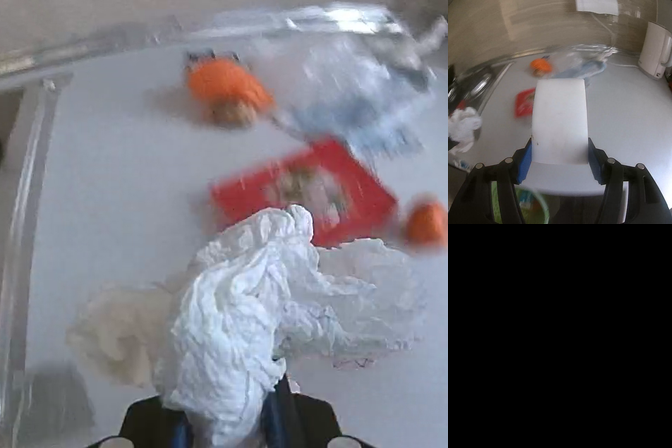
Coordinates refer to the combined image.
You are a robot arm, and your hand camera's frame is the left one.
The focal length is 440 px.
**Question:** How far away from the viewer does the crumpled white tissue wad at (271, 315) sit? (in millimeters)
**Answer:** 107

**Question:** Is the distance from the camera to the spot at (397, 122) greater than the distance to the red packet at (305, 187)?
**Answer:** yes

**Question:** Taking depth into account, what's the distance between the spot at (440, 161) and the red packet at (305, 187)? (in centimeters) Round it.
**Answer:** 16

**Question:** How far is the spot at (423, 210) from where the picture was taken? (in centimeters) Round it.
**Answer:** 29

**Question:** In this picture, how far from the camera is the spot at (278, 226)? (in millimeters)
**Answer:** 124

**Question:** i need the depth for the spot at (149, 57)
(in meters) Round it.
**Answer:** 0.53

